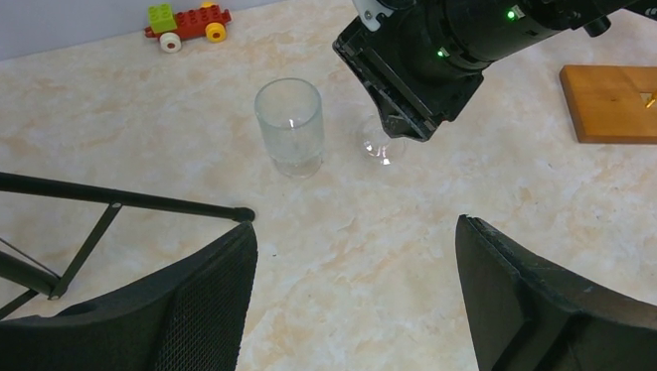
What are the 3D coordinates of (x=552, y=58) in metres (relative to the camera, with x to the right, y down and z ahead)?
(0.331, -0.189, 0.603)

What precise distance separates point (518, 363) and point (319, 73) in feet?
1.800

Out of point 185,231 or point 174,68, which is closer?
point 185,231

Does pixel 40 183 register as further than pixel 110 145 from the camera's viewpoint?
No

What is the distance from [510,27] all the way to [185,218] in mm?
411

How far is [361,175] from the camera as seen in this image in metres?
0.526

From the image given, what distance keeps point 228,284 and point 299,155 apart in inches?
14.28

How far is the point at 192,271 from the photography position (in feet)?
0.322

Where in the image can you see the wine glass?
[383, 145]

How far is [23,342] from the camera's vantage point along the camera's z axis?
49 millimetres

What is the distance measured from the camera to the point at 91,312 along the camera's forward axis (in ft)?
0.242

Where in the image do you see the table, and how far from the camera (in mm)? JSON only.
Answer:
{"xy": [361, 242], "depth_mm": 485}

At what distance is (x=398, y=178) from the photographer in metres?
0.521

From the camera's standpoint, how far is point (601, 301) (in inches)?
2.89

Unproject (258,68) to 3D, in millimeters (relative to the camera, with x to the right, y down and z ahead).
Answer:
(-97, -165, 612)

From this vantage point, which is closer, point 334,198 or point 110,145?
point 334,198

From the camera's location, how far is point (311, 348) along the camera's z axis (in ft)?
1.430

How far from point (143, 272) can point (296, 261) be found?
16.4 cm

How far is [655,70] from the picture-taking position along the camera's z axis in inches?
22.06
